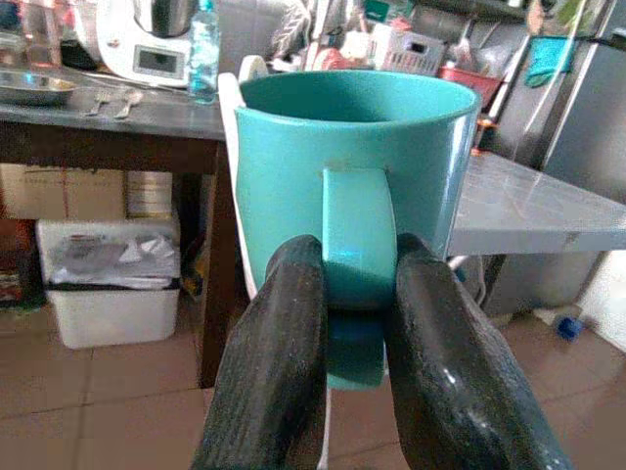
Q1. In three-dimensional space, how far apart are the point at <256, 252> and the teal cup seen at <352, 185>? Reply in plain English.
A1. The direct distance between the point at <256, 252> and the teal cup seen at <352, 185> works out to 54 millimeters.

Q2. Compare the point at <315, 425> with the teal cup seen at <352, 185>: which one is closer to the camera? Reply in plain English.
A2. Of the point at <315, 425> and the teal cup seen at <352, 185>, nearest the camera position is the point at <315, 425>.

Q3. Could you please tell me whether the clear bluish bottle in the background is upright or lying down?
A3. The bottle is standing upright.

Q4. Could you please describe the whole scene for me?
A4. A gripper with two dark fingers is holding a teal mug by its handle in what looks like a kitchen. Behind it are a dark-topped table and a grey surface, with appliances, a clear bottle and assorted household items. Beneath the table on the tiled floor are a white container and a cardboard box.

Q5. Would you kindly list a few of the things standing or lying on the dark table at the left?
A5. A metal plate, cutlery, a clear bottle, a white appliance

